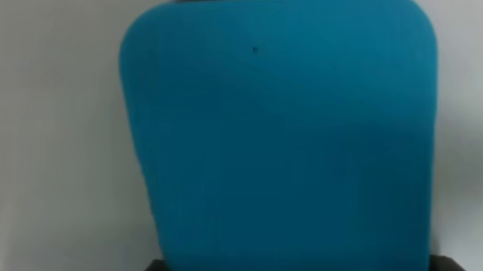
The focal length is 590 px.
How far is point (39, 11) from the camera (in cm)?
11.2
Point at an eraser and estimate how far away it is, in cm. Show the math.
Position in the image: (285, 147)
Edge pixels: (148, 193), (431, 193)
Size in the image = 431 - 148 = 283 px
Physical size ~ 5.3 cm
Distance = focal length * physical size / size in the image = 590 * 5.3 / 283 = 11.0 cm
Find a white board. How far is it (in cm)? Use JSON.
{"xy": [39, 80], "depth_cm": 11.6}
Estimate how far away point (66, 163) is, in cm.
12.1
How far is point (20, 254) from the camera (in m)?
0.128
